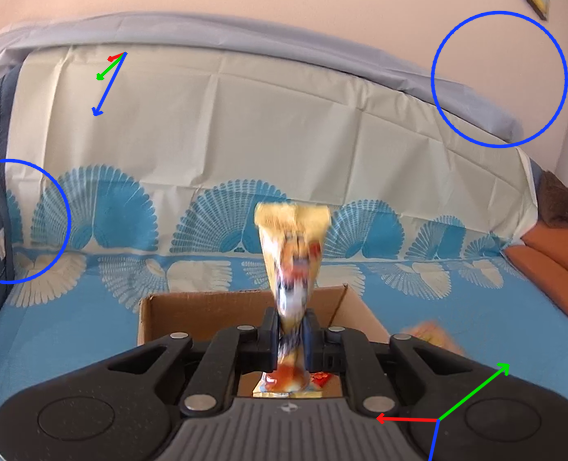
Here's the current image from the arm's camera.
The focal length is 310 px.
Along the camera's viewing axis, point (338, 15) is 63.2 cm out.
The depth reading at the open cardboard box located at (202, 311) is 35.1 cm.
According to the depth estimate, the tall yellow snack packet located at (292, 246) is 14.5 cm from the camera.
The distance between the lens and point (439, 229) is 80.2 cm.
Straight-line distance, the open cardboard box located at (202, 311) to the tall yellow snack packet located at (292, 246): 24.8 cm.
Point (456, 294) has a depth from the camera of 67.9 cm.
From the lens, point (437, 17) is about 70.2 cm away.
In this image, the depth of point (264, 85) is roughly 53.3 cm.
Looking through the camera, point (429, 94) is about 69.3 cm away.
